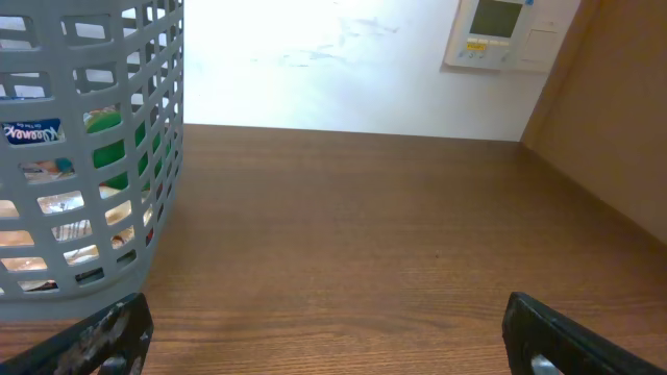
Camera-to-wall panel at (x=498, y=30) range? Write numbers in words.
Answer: fifty-eight centimetres
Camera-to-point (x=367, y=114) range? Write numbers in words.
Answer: sixty-three centimetres
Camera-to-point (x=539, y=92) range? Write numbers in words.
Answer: sixty-six centimetres
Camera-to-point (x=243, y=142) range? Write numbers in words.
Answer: fifty-five centimetres
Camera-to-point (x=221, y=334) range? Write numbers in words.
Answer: twenty-seven centimetres
